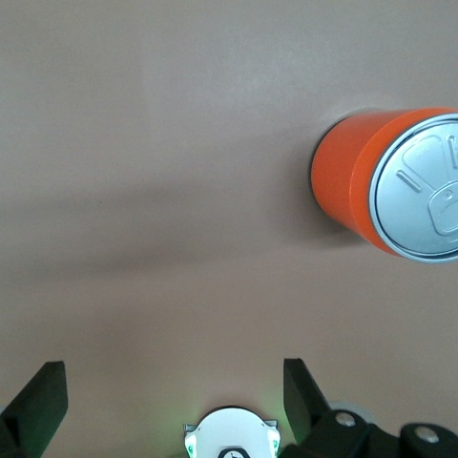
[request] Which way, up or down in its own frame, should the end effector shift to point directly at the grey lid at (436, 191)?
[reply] You'd move up.
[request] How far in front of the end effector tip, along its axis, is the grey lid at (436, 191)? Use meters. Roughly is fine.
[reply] Around 0.24 m to go.
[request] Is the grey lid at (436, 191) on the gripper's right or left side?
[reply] For the grey lid at (436, 191), it's right.
